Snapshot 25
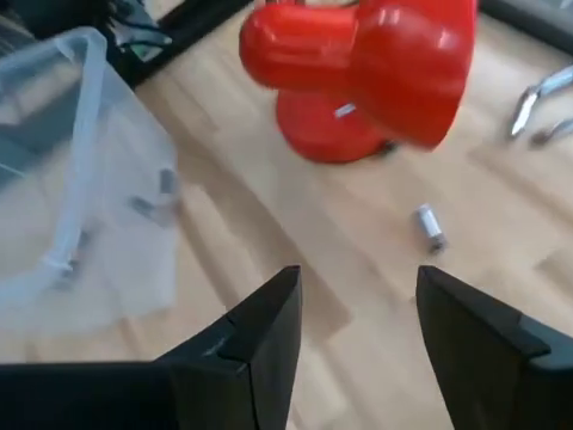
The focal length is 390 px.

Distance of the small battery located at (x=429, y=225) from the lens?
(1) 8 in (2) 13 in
2
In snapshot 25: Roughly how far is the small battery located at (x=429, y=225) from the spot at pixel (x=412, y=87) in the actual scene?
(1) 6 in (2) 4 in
1
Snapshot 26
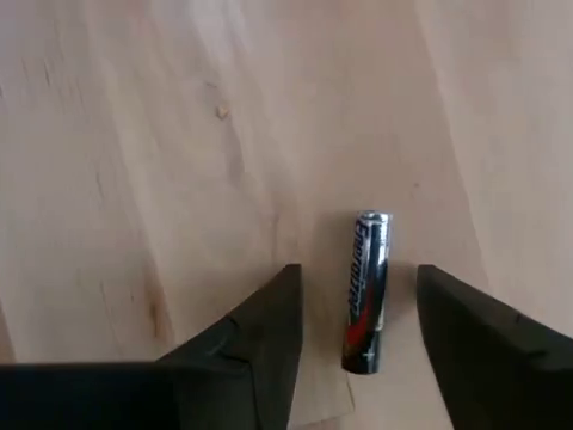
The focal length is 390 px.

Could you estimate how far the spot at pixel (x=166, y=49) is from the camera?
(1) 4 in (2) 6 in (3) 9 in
1
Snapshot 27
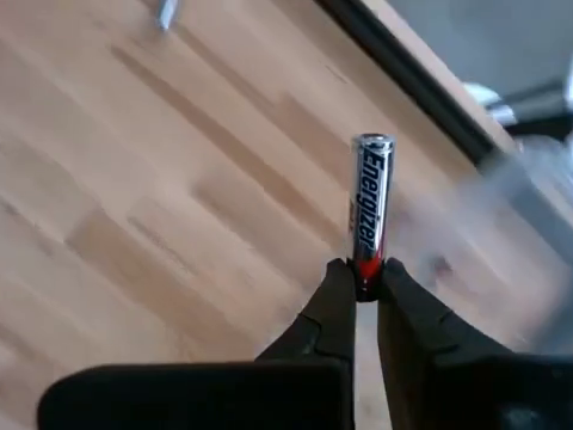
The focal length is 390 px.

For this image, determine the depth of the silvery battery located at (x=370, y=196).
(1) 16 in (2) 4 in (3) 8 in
2
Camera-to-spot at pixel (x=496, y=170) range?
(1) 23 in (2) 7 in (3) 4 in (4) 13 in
4
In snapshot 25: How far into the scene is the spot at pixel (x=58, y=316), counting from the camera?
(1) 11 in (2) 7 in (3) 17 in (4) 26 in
3
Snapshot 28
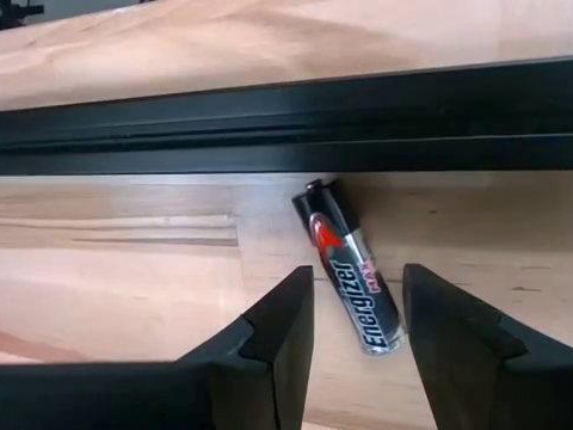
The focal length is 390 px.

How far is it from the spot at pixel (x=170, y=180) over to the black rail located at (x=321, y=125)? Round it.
2 in
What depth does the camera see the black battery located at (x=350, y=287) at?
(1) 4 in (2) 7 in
1
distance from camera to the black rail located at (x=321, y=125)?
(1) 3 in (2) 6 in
1
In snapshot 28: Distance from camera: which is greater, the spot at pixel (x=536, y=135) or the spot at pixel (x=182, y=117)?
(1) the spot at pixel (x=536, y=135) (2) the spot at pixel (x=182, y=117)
2
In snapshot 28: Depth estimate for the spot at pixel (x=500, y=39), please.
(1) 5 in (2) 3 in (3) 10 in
2
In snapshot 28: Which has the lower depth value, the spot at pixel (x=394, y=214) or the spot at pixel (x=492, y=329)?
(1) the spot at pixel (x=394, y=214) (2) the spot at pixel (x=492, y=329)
2
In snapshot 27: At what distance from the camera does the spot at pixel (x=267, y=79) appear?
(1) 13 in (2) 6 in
1
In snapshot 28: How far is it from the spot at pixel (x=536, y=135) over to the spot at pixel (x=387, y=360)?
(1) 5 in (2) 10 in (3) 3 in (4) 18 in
3
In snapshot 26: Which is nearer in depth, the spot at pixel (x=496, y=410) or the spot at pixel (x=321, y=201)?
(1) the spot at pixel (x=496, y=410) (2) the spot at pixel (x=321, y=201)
1
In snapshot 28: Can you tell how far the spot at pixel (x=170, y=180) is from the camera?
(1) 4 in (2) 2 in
1
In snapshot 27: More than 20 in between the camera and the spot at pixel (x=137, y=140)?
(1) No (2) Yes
1
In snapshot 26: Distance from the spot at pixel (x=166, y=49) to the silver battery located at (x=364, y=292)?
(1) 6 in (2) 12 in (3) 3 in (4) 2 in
3
